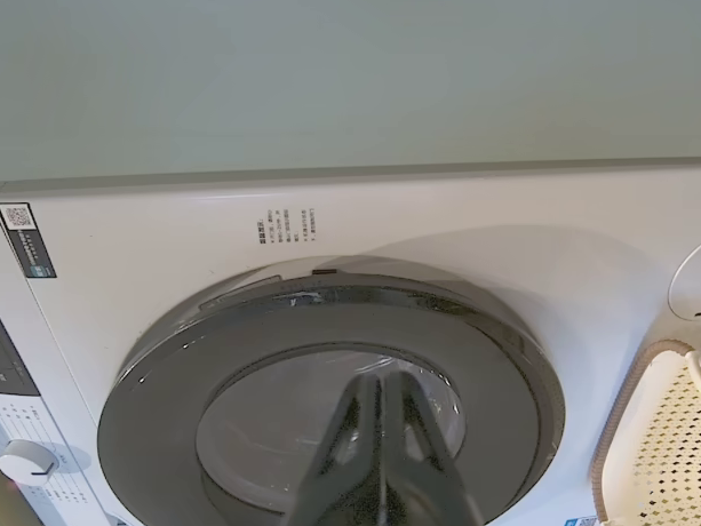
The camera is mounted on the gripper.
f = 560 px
### Could you estimate how far the spot at (375, 41) is from the camera, in mm?
382 mm

### Camera distance of the spot at (262, 495), in mm?
653 mm

### So how far away from us is the spot at (596, 144) in this picture, in mm?
436 mm

### Which is at less depth: the spot at (6, 239) or the spot at (49, 21)?
the spot at (49, 21)

### Can you tell how far the spot at (536, 152) is from the camera, in mm?
434 mm

